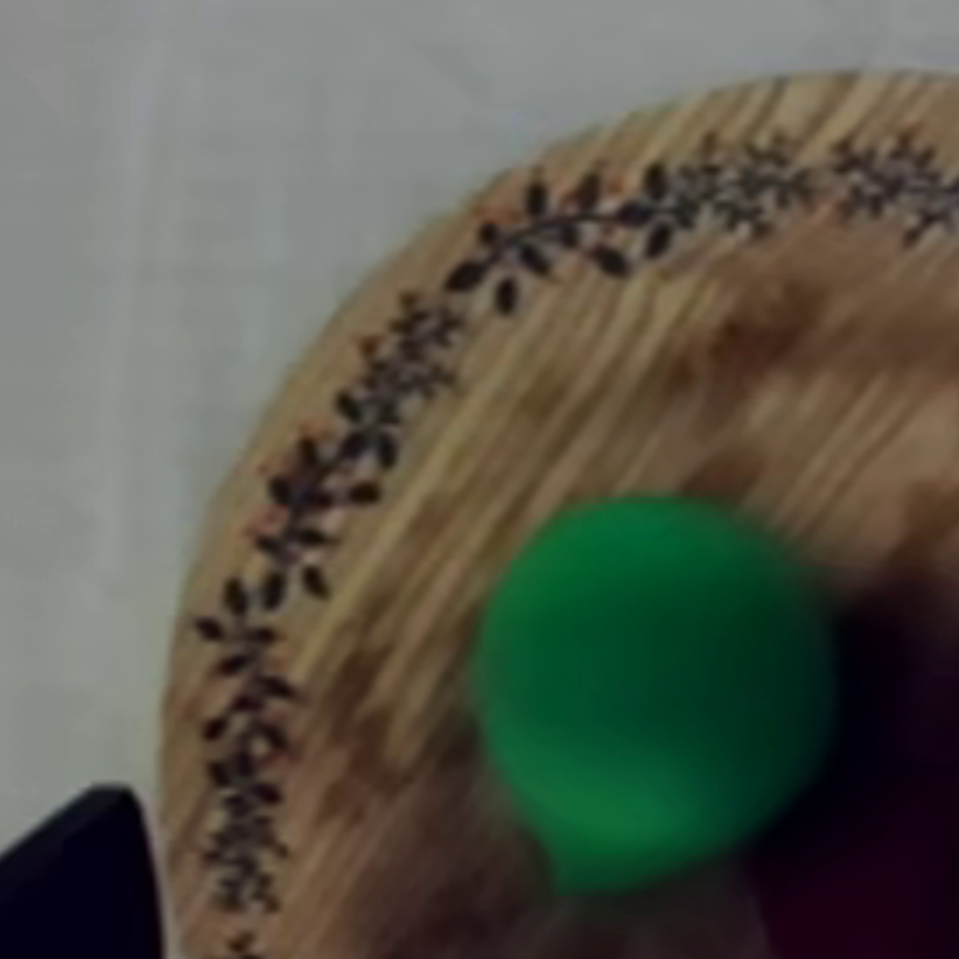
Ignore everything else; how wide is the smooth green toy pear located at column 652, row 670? around 6.4 cm
